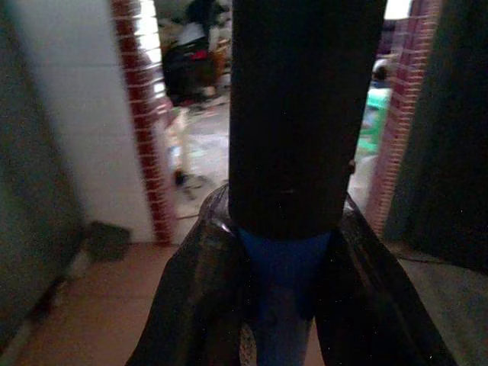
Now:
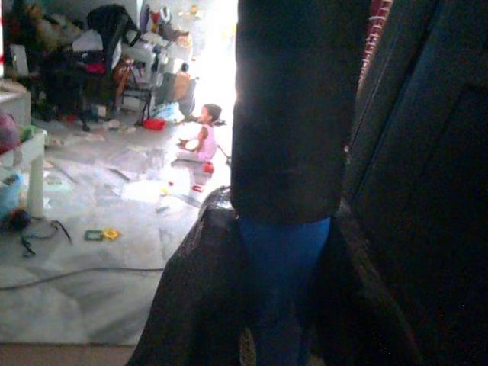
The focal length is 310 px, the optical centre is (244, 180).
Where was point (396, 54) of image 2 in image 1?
out of view
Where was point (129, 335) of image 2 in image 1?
hidden
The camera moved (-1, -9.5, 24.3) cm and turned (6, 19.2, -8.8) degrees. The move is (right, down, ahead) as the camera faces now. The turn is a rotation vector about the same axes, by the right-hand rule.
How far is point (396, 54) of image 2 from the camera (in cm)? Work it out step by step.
Same point in image 1: out of view, so can't triangulate
Depth ≈ 67.0 cm
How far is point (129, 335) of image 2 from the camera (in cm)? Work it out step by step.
Same point in image 1: hidden, so can't triangulate
Depth ≈ 85.6 cm
